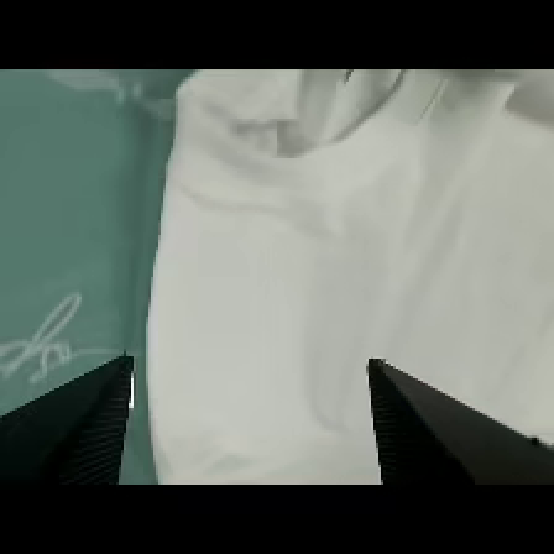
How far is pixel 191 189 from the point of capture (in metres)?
0.25

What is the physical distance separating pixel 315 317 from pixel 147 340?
0.09 meters

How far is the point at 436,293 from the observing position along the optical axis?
1.189ft

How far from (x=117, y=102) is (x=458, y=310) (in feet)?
0.83

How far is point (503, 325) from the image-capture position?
0.41 m

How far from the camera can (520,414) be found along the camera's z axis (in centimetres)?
48.6

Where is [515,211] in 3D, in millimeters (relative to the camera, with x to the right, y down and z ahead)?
(159, -47, 367)

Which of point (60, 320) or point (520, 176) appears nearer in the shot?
point (60, 320)

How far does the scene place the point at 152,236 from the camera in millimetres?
254

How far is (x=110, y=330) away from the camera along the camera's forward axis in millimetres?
263

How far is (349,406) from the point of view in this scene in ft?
1.21

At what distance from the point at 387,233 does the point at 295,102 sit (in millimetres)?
95

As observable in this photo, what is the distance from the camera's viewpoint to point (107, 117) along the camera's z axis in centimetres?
22.5

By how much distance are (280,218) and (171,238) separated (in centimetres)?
5.5

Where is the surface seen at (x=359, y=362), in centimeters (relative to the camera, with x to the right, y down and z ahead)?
(6.0, 4.5, 35.3)

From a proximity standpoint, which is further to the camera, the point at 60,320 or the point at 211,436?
the point at 211,436

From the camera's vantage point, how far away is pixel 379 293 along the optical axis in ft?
1.10

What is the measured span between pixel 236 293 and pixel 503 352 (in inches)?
9.47

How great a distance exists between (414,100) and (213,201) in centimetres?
11.6

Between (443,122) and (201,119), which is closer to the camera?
(201,119)

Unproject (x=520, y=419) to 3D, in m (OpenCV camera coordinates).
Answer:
(0.216, 0.109, 0.490)
